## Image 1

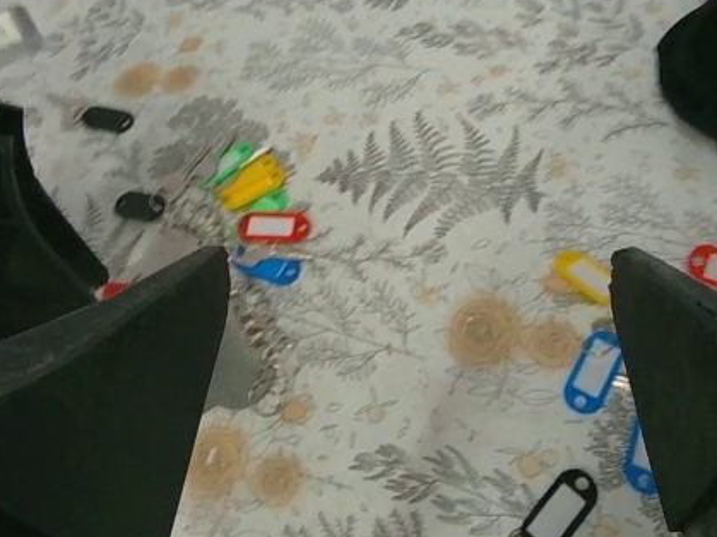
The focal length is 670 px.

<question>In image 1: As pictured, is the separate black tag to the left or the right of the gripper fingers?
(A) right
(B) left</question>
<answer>A</answer>
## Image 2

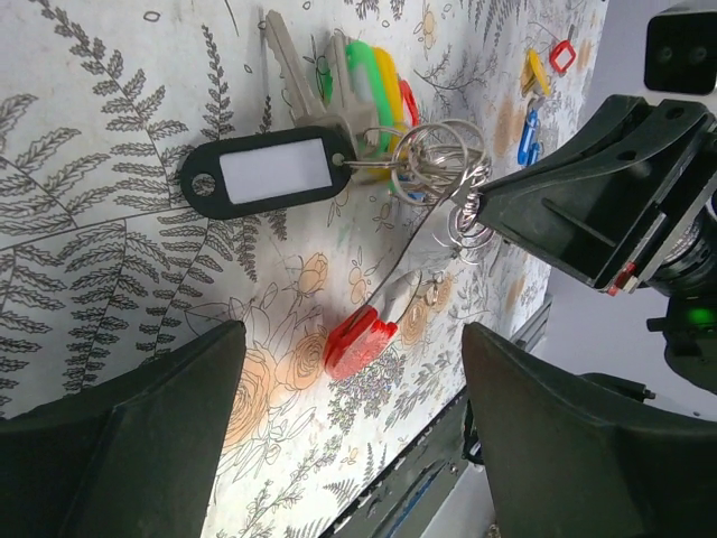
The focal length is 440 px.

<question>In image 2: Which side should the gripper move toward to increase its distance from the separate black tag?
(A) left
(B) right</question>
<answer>B</answer>
